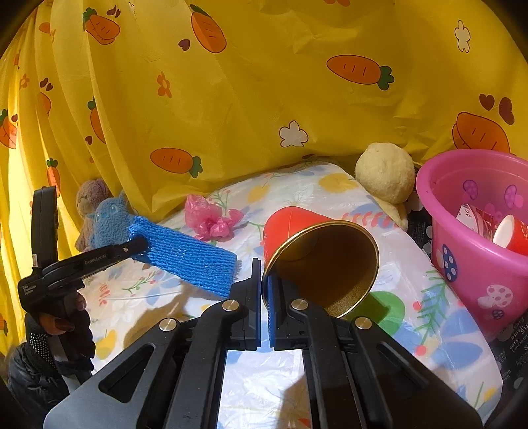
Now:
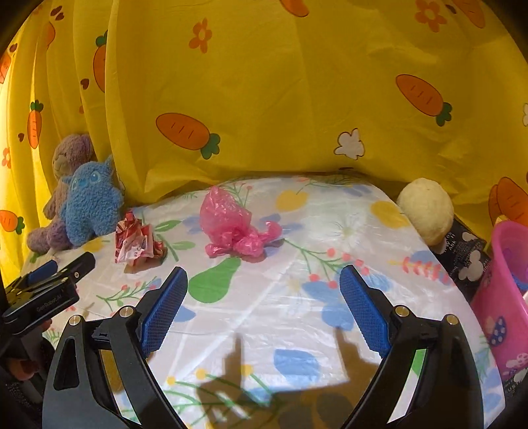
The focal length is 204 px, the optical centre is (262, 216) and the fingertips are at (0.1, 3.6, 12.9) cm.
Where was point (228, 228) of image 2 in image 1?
[203, 220]
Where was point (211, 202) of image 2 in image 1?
[188, 204]
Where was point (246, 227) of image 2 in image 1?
[216, 217]
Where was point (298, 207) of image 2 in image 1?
[262, 196]
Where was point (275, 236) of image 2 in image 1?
[238, 219]
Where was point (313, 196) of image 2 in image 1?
[274, 185]
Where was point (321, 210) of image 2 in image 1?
[278, 193]
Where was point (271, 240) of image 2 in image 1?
[237, 223]
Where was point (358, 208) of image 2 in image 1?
[307, 184]
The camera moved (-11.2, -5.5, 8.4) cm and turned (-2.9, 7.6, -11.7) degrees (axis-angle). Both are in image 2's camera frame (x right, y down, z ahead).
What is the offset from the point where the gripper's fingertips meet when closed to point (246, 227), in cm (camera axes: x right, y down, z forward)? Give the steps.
Match in image 1: (216, 217)
Lens distortion: small
Corrected for the turn = (216, 217) rotated by (2.9, -7.6, 11.7) degrees = (188, 194)
Shift in x = 188 - 246 = -58 px
Pixels from centre = 188 - 262 = -74 px
Depth = (focal length * move right - pixels from centre * move ahead) / shift = (204 * (-11.2) - (-74) * 8.4) / (-58) = (-2284.8 - (-621.6)) / (-58) = -1663.2 / (-58) = 28.7 cm
Right of the camera = (x - centre x) * depth / focal length = (246 - 262) * 28.7 / 204 = -2.3 cm
Down from the camera = (y - centre y) * depth / focal length = (227 - 216) * 28.7 / 204 = 1.5 cm
Offset = (right, down, depth) - fingertips = (-2.3, 1.5, 28.7) - (0.1, 3.6, 12.9) = (-2.4, -2.1, 15.8) cm
Between the fingers? no
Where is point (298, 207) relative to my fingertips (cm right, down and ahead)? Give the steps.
Match in image 1: (262, 196)
Lens distortion: small
Corrected for the turn = (262, 196) rotated by (2.9, -7.6, 11.7) degrees = (240, 183)
Shift in x = 240 - 298 = -58 px
Pixels from centre = 240 - 262 = -22 px
Depth = (focal length * move right - pixels from centre * move ahead) / shift = (204 * (-11.2) - (-22) * 8.4) / (-58) = (-2284.8 - (-184.8)) / (-58) = -2100 / (-58) = 36.2 cm
Right of the camera = (x - centre x) * depth / focal length = (298 - 262) * 36.2 / 204 = 6.4 cm
Down from the camera = (y - centre y) * depth / focal length = (207 - 216) * 36.2 / 204 = -1.6 cm
Offset = (right, down, depth) - fingertips = (6.4, -1.6, 36.2) - (0.1, 3.6, 12.9) = (6.3, -5.2, 23.3) cm
Between the fingers? no
